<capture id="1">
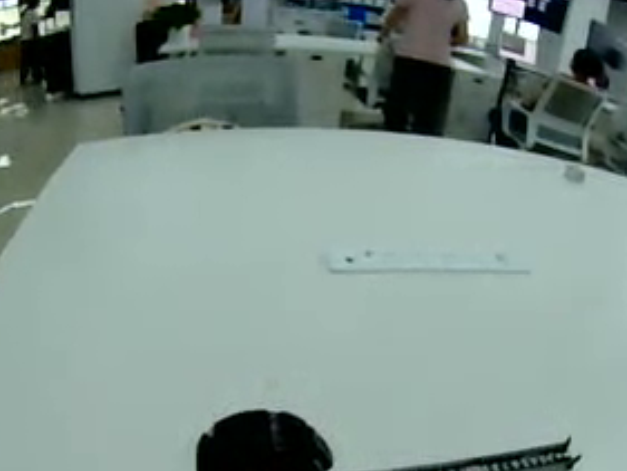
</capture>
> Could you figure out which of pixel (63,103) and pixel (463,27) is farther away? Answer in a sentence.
Of pixel (63,103) and pixel (463,27), the more remote from the camera is pixel (63,103).
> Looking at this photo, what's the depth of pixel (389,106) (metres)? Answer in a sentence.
The estimated depth of pixel (389,106) from the camera is 3.2m.
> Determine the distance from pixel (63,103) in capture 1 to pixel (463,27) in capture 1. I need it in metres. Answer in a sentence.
From pixel (63,103) in capture 1 to pixel (463,27) in capture 1 it is 4.3m.
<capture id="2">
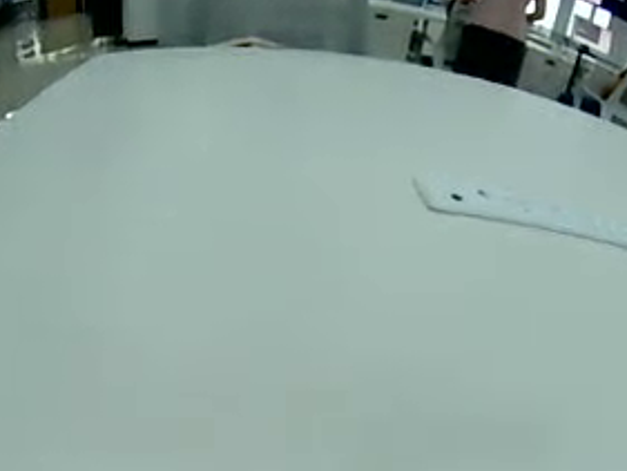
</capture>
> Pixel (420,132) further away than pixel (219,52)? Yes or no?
no
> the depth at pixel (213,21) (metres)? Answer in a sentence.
The camera is separated from pixel (213,21) by 0.9m.
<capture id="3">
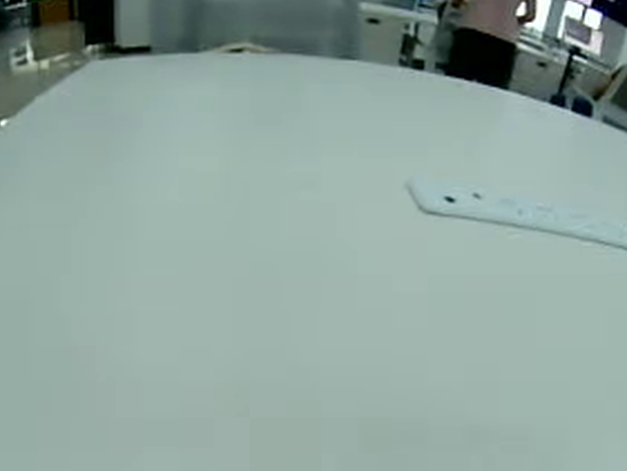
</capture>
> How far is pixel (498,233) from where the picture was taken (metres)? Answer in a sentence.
The range from the camera to pixel (498,233) is 0.4m.
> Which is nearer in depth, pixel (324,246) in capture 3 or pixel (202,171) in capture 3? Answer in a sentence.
Checking pixel (324,246) in capture 3 against pixel (202,171) in capture 3, the one with less depth is pixel (324,246) in capture 3.
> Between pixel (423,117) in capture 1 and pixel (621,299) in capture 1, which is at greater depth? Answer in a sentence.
When pixel (423,117) in capture 1 and pixel (621,299) in capture 1 are compared by camera distance, the farther is pixel (423,117) in capture 1.
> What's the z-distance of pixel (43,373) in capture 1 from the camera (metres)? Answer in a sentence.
Along the camera's viewing axis, pixel (43,373) in capture 1 is 0.4m out.
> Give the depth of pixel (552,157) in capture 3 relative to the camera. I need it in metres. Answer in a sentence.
Pixel (552,157) in capture 3 lies at roughly 0.6m from the camera.
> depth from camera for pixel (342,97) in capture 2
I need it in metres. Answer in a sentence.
By my estimate, pixel (342,97) in capture 2 is 0.6m from the camera.
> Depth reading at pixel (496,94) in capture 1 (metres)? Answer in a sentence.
Pixel (496,94) in capture 1 sits 3.4m from the camera.
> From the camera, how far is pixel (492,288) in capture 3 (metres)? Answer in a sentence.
From the lens, pixel (492,288) in capture 3 is about 0.3m away.
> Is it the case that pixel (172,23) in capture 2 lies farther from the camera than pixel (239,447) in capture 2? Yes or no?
yes
